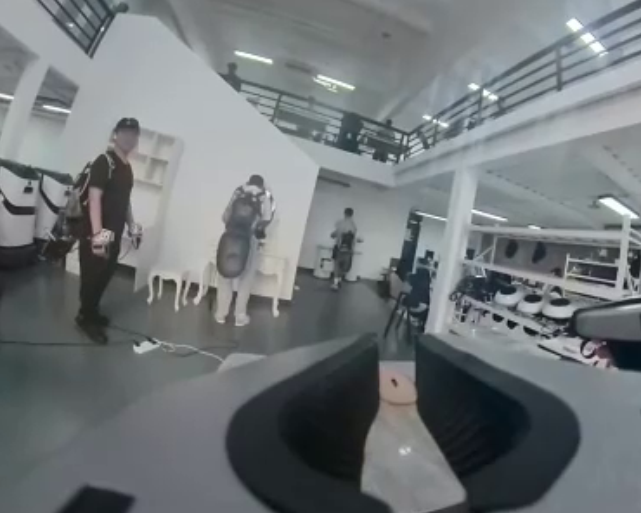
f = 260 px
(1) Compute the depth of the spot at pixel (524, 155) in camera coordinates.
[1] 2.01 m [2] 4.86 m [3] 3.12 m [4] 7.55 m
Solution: 1
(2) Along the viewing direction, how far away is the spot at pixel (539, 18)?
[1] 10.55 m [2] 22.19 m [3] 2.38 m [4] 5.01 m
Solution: 3
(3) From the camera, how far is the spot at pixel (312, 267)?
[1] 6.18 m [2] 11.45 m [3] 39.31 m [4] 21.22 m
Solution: 1
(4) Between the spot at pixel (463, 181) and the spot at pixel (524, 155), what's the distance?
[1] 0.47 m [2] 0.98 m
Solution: 2
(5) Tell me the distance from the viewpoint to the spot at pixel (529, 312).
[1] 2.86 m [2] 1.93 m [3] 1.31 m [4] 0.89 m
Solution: 2
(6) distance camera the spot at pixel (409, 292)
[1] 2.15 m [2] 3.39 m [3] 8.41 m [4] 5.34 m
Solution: 2
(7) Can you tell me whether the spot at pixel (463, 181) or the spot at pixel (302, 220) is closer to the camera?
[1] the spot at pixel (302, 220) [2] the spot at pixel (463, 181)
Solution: 2
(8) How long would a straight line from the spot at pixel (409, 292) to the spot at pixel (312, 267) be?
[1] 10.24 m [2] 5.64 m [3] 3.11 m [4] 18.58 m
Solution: 3
